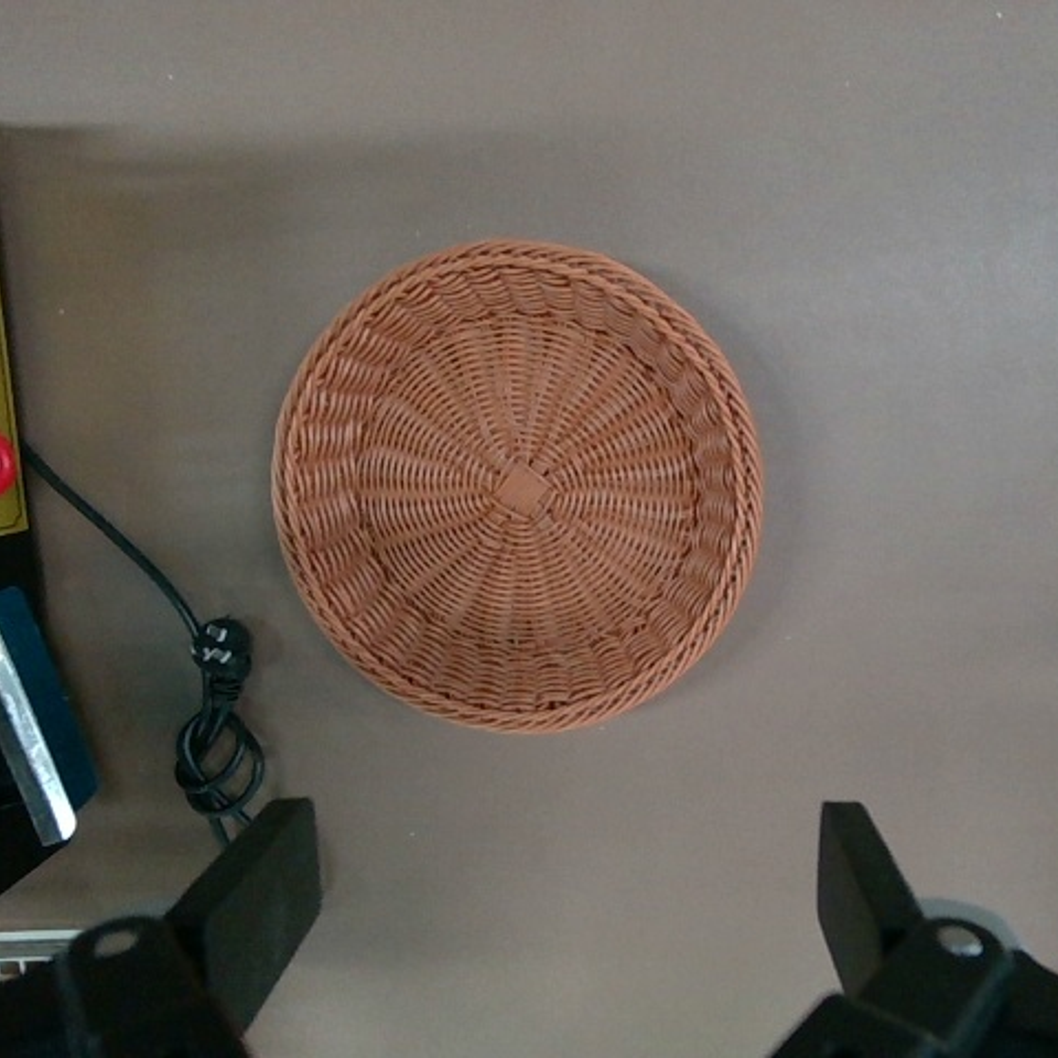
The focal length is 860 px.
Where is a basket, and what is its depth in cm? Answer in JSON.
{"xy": [516, 483], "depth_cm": 54.7}
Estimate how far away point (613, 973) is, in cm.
62.5
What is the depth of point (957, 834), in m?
0.59
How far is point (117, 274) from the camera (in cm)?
54.7
